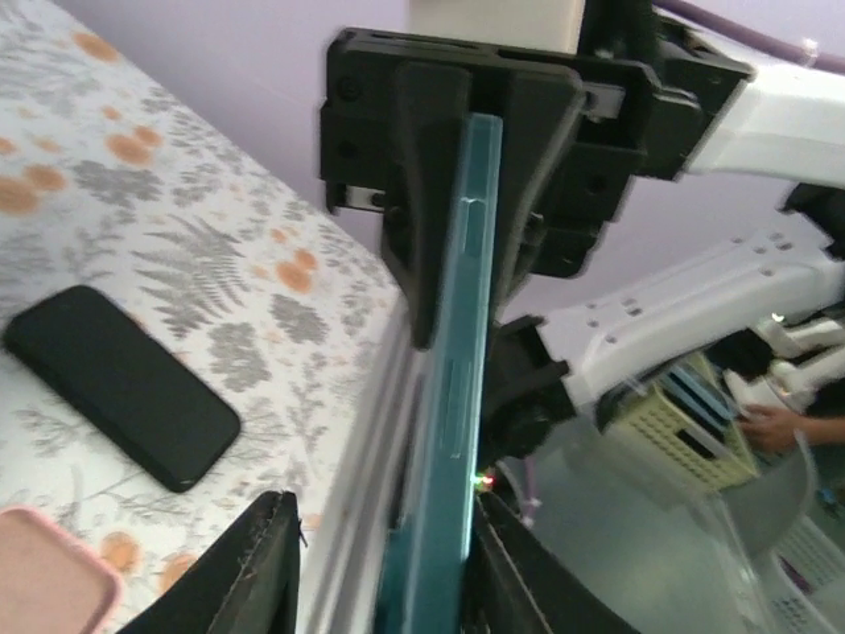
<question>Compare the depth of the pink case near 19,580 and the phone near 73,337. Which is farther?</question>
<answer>the phone</answer>
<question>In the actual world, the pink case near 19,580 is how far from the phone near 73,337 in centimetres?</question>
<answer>14.5 centimetres</answer>
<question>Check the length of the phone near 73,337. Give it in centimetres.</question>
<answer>14.9 centimetres</answer>
